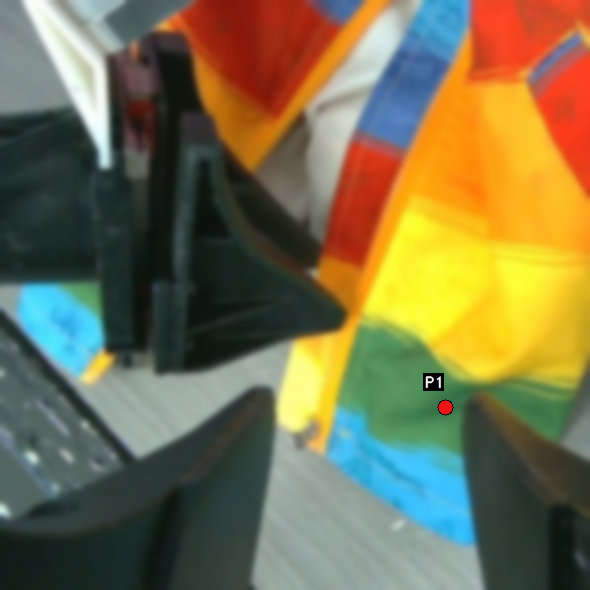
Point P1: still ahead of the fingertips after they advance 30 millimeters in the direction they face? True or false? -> true
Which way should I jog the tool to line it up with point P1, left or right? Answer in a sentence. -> The side of the gripper that point P1 is on is the right.
